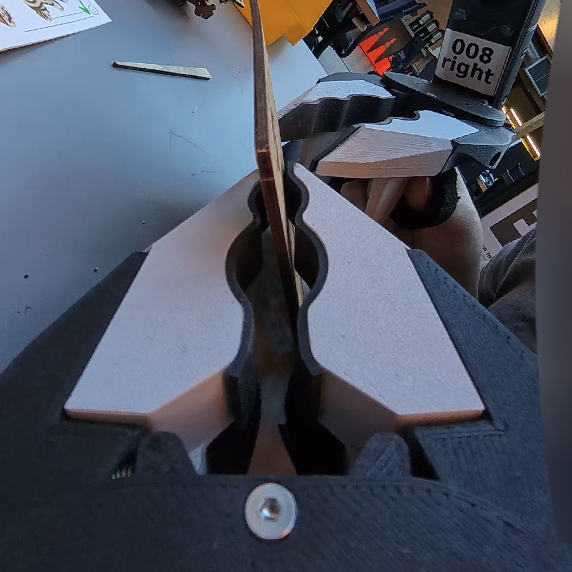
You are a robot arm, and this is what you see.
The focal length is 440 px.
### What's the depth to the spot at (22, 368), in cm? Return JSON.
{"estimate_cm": 7.5}

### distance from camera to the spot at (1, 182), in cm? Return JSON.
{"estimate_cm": 14.8}

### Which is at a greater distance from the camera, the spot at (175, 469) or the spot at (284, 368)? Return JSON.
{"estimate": "spot at (284, 368)"}

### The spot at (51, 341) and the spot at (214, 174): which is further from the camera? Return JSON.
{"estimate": "spot at (214, 174)"}

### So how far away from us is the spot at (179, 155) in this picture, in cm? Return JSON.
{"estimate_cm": 24.1}

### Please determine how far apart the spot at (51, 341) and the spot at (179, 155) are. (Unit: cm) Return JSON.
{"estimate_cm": 18.4}

